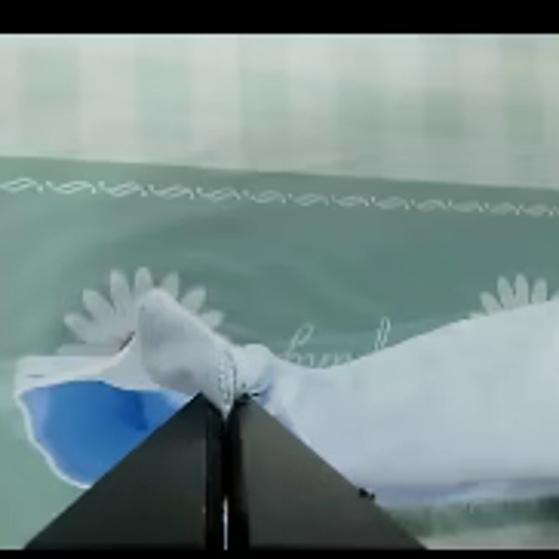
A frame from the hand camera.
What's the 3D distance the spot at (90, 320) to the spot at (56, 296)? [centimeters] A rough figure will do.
Roughly 3 centimeters.
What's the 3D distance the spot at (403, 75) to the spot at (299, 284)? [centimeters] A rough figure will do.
Roughly 20 centimeters.
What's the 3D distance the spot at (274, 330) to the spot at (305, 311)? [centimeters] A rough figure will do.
Roughly 3 centimeters.
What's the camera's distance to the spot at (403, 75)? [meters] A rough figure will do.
Roughly 0.60 meters.
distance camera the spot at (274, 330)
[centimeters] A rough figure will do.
Roughly 52 centimeters.
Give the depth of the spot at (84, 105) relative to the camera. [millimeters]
Roughly 496 millimeters.
